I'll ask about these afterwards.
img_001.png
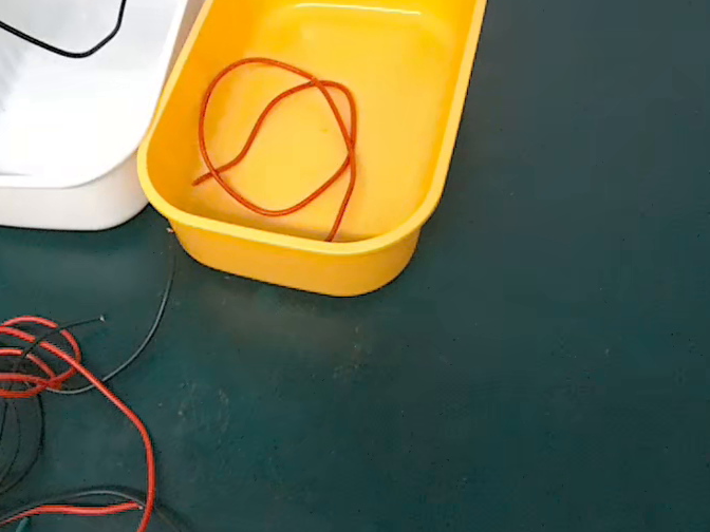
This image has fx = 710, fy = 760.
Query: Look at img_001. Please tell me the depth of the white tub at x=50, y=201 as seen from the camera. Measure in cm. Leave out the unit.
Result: 38.8
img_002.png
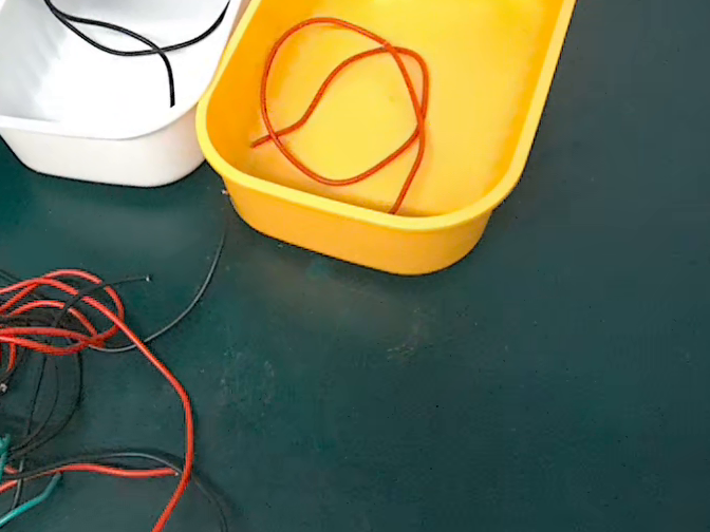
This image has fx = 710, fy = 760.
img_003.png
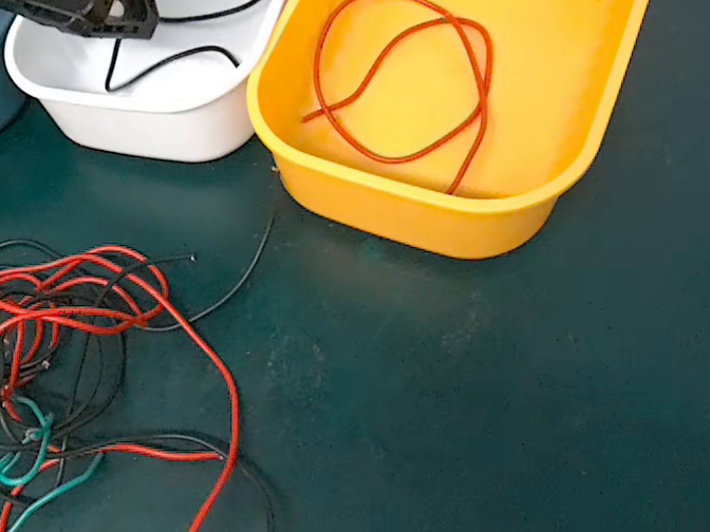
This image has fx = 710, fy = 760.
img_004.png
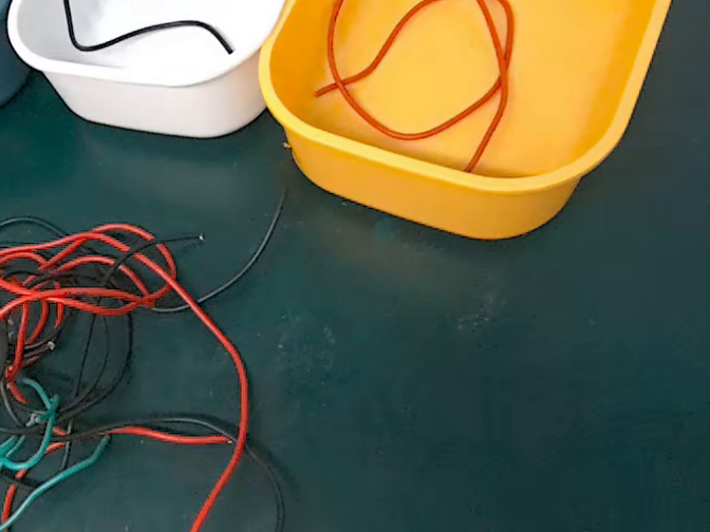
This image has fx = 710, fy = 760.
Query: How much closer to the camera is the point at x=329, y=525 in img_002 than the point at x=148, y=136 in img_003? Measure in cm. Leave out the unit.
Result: 5.4
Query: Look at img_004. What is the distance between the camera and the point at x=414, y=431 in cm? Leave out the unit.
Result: 34.1
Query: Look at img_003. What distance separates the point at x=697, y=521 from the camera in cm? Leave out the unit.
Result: 33.4
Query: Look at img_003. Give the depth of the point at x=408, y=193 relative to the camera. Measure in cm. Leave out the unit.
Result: 33.4
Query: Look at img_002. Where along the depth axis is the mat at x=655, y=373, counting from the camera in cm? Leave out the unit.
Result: 37.8
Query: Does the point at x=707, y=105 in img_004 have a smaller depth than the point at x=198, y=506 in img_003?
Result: No.
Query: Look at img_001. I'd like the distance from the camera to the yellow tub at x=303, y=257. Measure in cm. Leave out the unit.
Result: 36.1
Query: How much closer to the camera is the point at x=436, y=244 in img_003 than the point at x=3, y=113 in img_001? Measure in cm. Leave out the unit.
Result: 10.6
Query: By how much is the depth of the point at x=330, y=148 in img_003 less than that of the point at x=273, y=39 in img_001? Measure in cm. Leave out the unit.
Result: 8.8
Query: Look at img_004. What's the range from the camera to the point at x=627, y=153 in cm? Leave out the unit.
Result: 40.3
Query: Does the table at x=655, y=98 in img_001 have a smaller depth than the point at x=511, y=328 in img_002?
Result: No.
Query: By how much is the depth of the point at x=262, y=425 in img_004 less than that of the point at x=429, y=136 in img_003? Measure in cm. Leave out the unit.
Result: 8.3
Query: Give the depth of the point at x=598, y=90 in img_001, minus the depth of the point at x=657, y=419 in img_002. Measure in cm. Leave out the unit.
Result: 12.2
